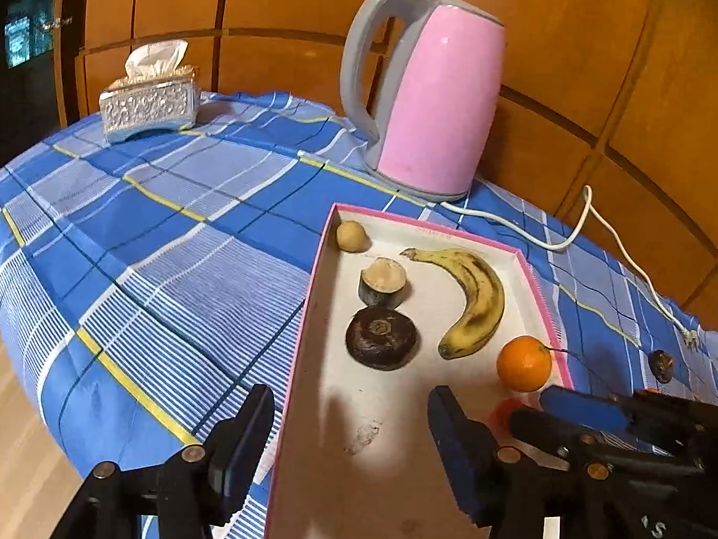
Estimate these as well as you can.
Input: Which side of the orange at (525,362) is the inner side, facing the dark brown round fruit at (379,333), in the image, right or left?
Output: Left
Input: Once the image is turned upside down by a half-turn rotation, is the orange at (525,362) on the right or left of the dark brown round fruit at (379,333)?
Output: Left
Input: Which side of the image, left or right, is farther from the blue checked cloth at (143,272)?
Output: Right
